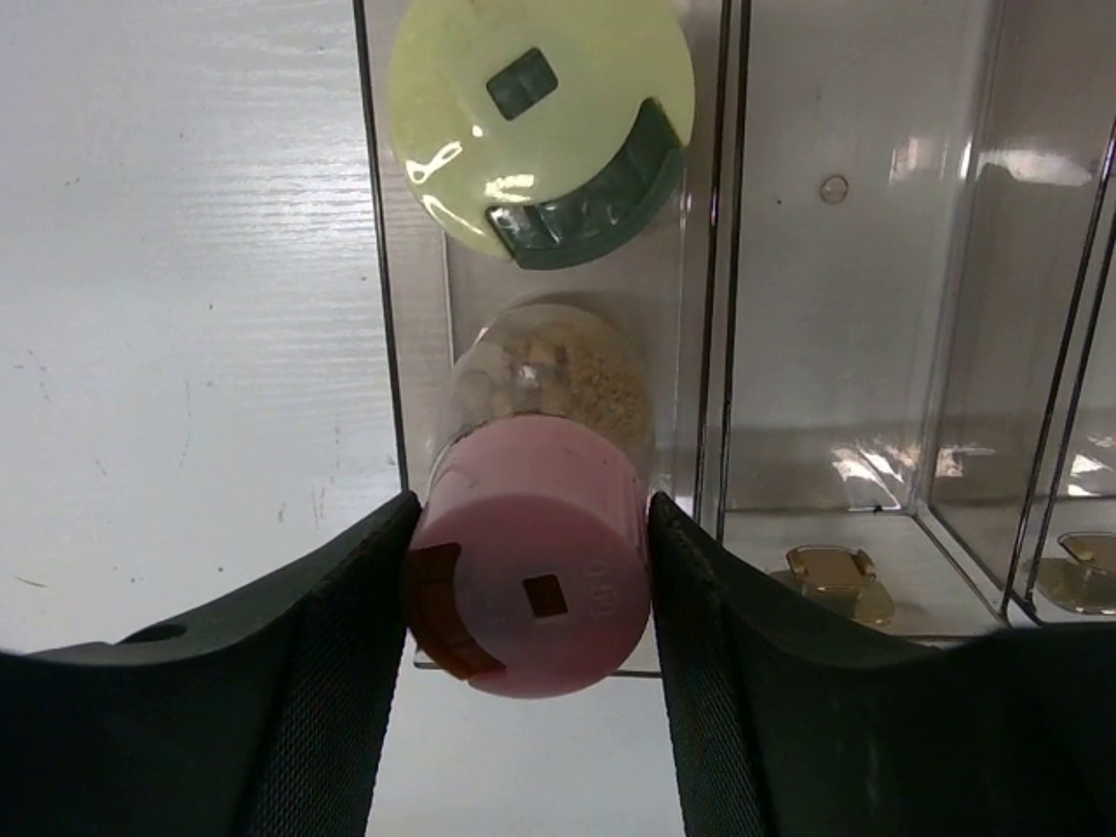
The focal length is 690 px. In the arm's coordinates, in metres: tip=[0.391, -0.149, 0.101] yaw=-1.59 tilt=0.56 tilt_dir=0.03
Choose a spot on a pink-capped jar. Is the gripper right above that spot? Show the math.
Pink-capped jar: at (525, 571)
Where the gripper would land: (530, 501)
Offset right in the picture ≈ 0.002 m
Offset up in the picture ≈ 0.001 m
Picture right, in the arm's axes = (cos(yaw), sin(yaw)) = (cos(-1.59), sin(-1.59)) = (-0.019, -1.000)
Picture up, in the arm's axes = (-sin(yaw), cos(yaw)) = (1.000, -0.019)
Move = offset right · picture right + offset up · picture up = 0.002 · (-0.019, -1.000) + 0.001 · (1.000, -0.019) = (0.001, -0.002) m
Target = tip + move = (0.391, -0.149) + (0.001, -0.002) = (0.392, -0.151) m
Distance to move = √(0.001² + (-0.002)²) = 0.002 m
Lined up (within 0.02 m)? 0.002 < 0.02, so yes
